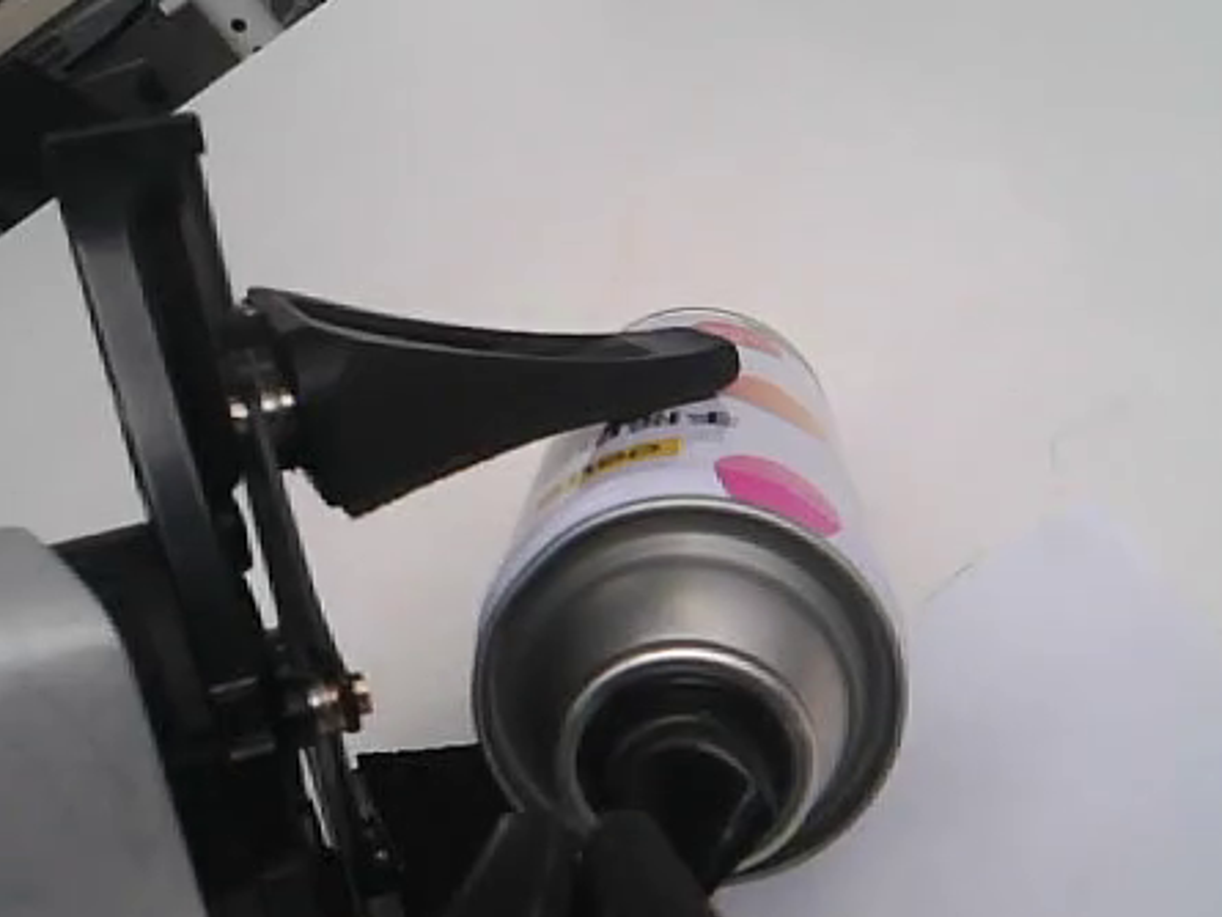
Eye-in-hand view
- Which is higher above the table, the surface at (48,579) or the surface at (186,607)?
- The surface at (48,579).
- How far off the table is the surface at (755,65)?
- Approximately 0.000 m.
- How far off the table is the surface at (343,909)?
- Approximately 0.110 m.
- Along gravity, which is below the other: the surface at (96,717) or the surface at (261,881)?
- The surface at (261,881).
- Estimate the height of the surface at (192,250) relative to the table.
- Approximately 0.198 m.
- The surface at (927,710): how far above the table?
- Approximately 0.000 m.
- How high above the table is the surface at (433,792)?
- Approximately 0.095 m.
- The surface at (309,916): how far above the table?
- Approximately 0.122 m.
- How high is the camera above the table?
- Approximately 0.271 m.
